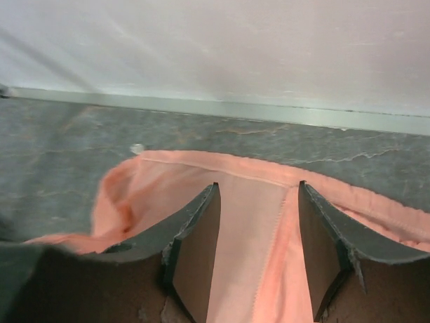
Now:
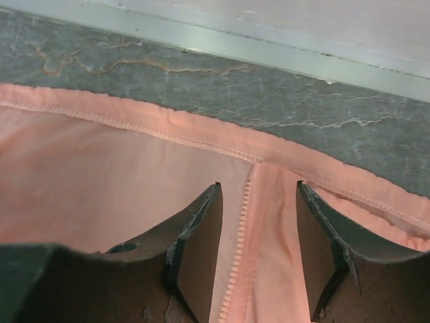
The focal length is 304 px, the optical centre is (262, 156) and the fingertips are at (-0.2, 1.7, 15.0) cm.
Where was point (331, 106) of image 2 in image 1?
[345, 146]
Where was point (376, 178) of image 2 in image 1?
[376, 195]
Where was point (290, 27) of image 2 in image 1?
[315, 96]
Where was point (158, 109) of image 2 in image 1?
[232, 157]
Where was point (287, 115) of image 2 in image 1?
[313, 155]
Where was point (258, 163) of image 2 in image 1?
[290, 188]
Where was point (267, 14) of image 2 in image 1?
[300, 91]
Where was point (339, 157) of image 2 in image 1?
[348, 181]
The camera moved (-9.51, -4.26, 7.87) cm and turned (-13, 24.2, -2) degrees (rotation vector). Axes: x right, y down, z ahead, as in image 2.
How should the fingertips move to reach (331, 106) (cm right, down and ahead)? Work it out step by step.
In image 1: (345, 146)
Lens distortion: small
Without the rotation = (345, 146) rotated by (13, -24.2, 2) degrees = (216, 76)
Shift in x = 216 - 331 = -115 px
Pixels from centre = 216 - 262 = -46 px
Depth = (focal length · move right - pixels from centre · move ahead) / shift = (304 · (-9.51) - (-46) · 7.87) / (-115) = (-2891.04 - (-362.02)) / (-115) = -2529.02 / (-115) = 22.0 cm
Right of the camera = (x - centre x) · depth / focal length = (331 - 262) · 22.0 / 304 = 5.0 cm
Down from the camera = (y - centre y) · depth / focal length = (106 - 156) · 22.0 / 304 = -3.6 cm
Offset = (right, down, depth) - fingertips = (5.0, -3.6, 22.0) - (-0.2, 1.7, 15.0) = (5.2, -5.3, 7.0) cm
Is that point where the fingertips would close? no
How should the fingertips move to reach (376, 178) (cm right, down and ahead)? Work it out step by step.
In image 1: (376, 195)
Lens distortion: small
Without the rotation = (376, 195) rotated by (13, -24.2, 2) degrees = (242, 126)
Shift in x = 242 - 376 = -134 px
Pixels from centre = 242 - 262 = -20 px
Depth = (focal length · move right - pixels from centre · move ahead) / shift = (304 · (-9.51) - (-20) · 7.87) / (-134) = (-2891.04 - (-157.4)) / (-134) = -2733.64 / (-134) = 20.4 cm
Right of the camera = (x - centre x) · depth / focal length = (376 - 262) · 20.4 / 304 = 7.6 cm
Down from the camera = (y - centre y) · depth / focal length = (178 - 156) · 20.4 / 304 = 1.5 cm
Offset = (right, down, depth) - fingertips = (7.6, 1.5, 20.4) - (-0.2, 1.7, 15.0) = (7.8, -0.2, 5.4) cm
Is that point where the fingertips would close? no
